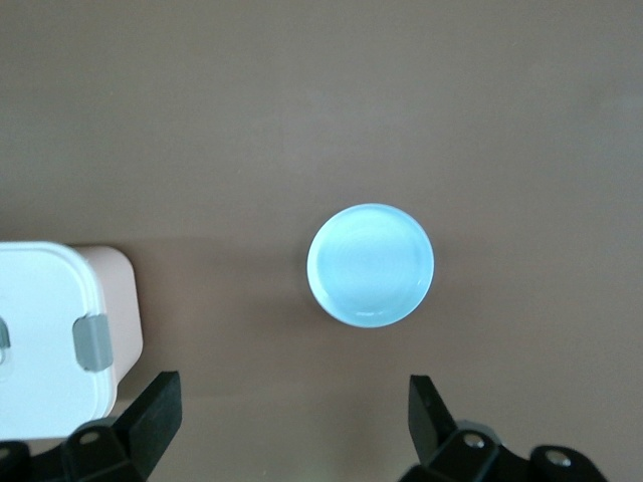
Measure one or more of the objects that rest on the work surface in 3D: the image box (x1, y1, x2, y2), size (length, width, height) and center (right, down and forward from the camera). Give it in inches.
light blue round lid: [307, 204, 434, 327], [7.1, 7.0, 0.6], [2.8, 1.5, 22.7] in

